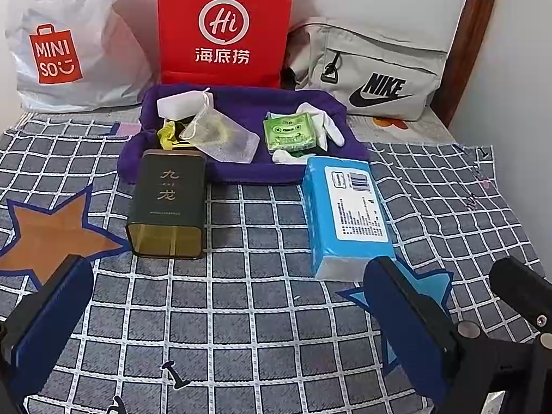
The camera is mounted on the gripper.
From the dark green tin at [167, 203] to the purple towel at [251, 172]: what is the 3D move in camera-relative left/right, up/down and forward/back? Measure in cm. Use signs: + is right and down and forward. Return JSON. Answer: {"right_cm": 9.4, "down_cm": -3.0, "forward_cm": 9.9}
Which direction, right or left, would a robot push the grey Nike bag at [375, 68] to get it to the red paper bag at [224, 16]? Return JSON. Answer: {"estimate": "left"}
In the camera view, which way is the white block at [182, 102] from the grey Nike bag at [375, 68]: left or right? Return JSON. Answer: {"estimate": "left"}
